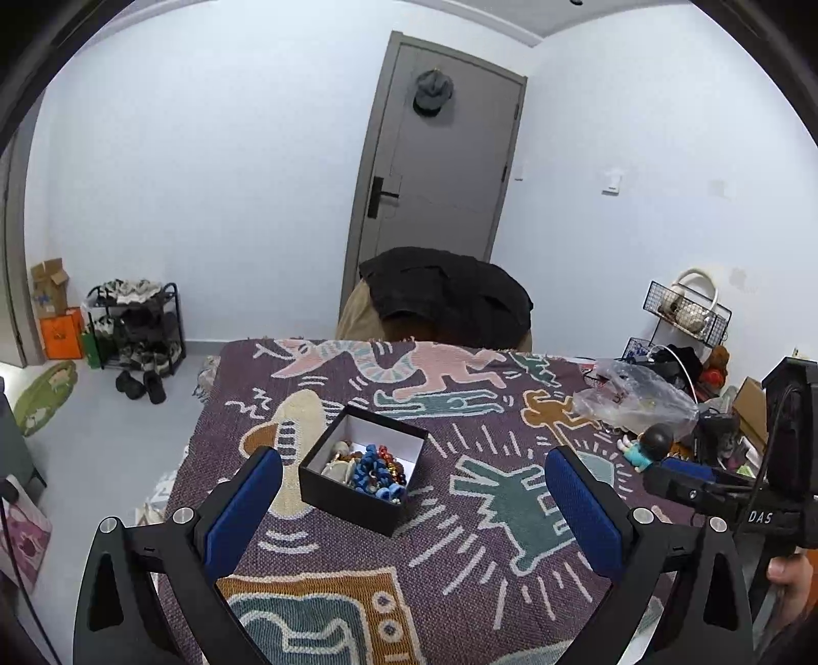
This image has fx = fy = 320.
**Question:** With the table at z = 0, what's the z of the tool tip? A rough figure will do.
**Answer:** I'd estimate 20 centimeters.

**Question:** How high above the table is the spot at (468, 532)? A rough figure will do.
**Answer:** It's 0 centimeters up.

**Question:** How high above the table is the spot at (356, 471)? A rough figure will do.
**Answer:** Its height is 3 centimeters.

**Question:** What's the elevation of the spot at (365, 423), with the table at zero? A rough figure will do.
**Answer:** It's 4 centimeters up.

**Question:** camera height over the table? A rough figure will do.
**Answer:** It's 29 centimeters up.

